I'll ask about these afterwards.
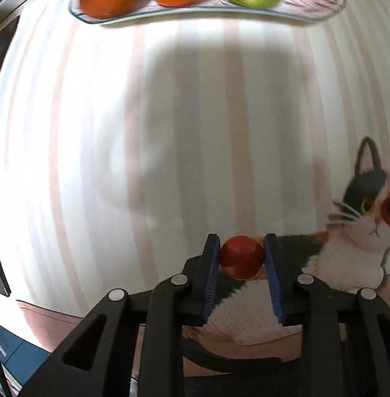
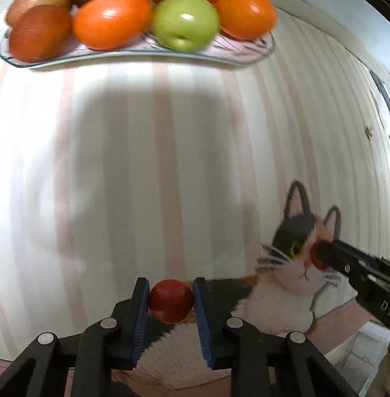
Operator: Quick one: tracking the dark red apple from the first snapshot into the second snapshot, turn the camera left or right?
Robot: left
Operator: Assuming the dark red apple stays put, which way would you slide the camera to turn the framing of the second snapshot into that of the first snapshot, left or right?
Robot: left
